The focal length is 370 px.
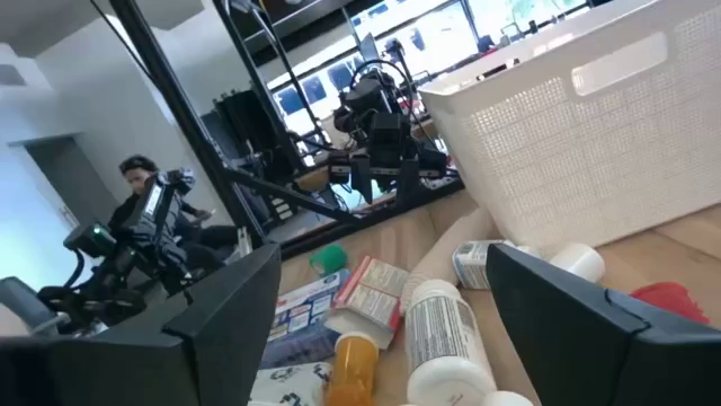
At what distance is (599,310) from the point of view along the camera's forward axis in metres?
0.07

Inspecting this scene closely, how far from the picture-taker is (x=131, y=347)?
46 millimetres

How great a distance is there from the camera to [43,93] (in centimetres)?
381.7

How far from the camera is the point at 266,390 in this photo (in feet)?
1.12

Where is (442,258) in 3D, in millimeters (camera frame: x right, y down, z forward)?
(100, 66, 435)

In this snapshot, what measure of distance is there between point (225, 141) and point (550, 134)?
12.070 feet

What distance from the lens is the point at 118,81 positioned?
3.84 metres

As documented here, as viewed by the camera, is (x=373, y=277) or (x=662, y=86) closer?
(x=662, y=86)

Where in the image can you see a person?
(141, 182)

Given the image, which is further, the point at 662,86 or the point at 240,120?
the point at 240,120

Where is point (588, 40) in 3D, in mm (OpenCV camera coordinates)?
(201, -142, 315)

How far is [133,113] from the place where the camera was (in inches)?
153.36

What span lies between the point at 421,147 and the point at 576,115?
0.886 feet

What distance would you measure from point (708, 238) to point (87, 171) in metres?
4.94

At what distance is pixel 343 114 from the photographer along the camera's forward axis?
62.2cm

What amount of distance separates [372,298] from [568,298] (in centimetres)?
37.2

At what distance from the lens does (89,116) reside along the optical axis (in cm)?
394.5

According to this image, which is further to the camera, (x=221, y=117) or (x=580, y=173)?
(x=221, y=117)
